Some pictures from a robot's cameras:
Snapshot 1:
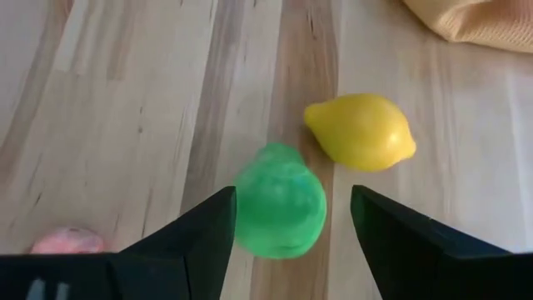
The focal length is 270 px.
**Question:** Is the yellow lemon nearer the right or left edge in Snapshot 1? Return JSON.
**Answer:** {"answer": "right"}

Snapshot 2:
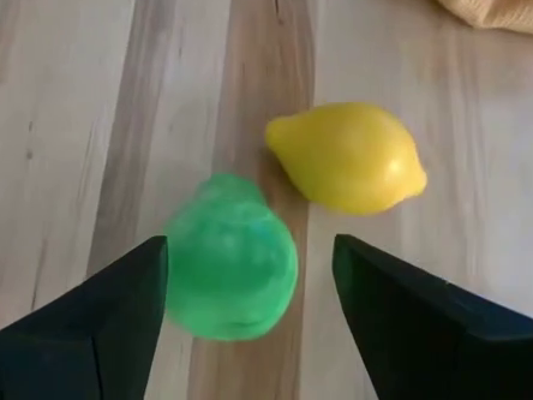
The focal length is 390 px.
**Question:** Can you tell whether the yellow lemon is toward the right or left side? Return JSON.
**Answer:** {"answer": "right"}

